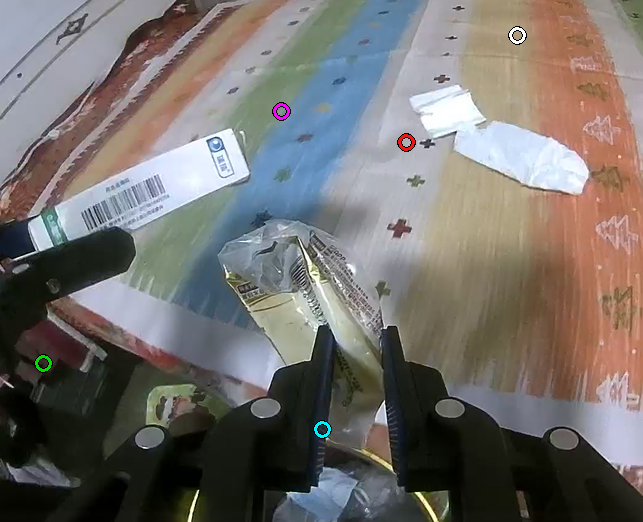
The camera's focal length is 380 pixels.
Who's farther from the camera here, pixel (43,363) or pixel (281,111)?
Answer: Pixel (43,363) is farther.
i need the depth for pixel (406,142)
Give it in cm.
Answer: Estimated at 36.7 cm.
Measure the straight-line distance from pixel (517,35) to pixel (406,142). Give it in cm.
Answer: Roughly 27.8 cm in a straight line.
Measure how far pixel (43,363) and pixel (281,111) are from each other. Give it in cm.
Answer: 81.8 cm or so.
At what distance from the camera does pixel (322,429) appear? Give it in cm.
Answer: Pixel (322,429) sits about 8.0 cm away.
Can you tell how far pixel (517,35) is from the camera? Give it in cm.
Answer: Maybe 41.2 cm.
